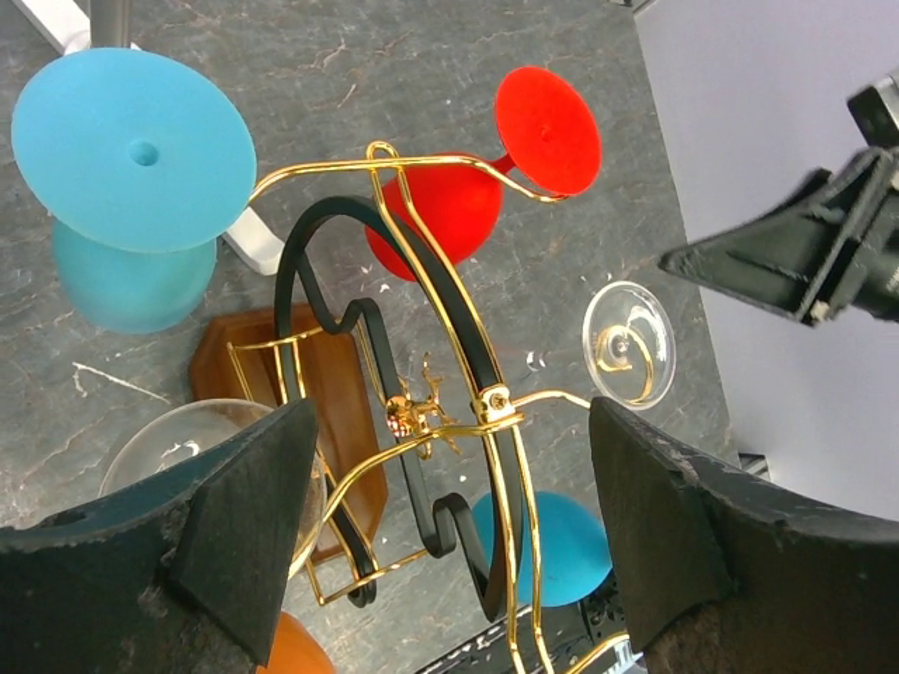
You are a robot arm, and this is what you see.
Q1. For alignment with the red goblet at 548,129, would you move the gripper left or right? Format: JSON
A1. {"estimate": "right"}

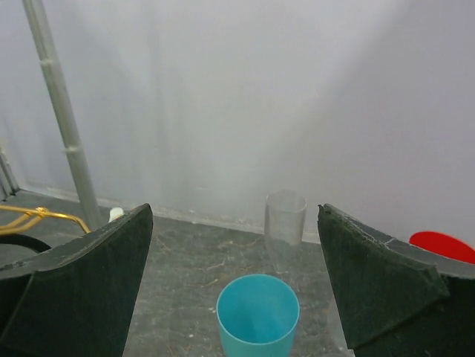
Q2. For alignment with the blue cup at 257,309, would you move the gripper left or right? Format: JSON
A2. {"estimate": "right"}

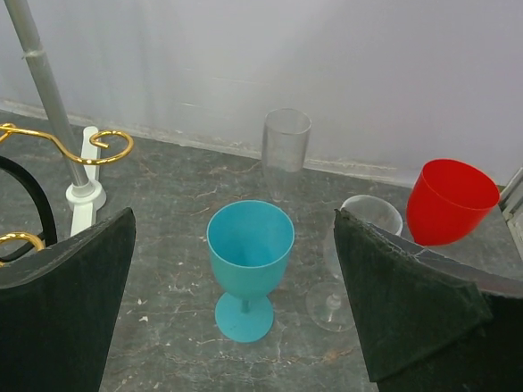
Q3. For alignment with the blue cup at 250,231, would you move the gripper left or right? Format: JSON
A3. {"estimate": "right"}

